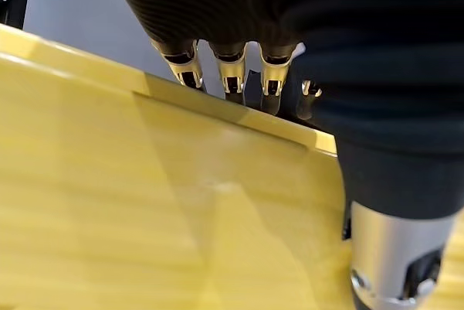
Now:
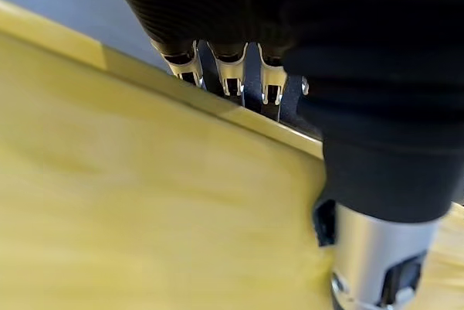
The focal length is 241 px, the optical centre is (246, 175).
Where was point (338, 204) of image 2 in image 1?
on the gripper
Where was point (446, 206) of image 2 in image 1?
on the gripper
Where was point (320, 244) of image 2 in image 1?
on the gripper
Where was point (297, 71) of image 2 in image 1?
on the gripper
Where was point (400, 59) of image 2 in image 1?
on the gripper
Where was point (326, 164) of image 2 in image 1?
on the gripper
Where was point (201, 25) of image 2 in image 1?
on the gripper
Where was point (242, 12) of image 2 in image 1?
on the gripper
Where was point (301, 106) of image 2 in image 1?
on the gripper
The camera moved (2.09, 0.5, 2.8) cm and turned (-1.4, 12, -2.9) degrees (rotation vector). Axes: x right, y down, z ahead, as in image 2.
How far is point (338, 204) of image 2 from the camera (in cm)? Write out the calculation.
Match in image 1: it moves with the camera, so can't triangulate
Depth by eye ≈ 7.5 cm
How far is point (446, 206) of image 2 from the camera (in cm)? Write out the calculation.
Match in image 1: it moves with the camera, so can't triangulate
Depth by eye ≈ 6.3 cm
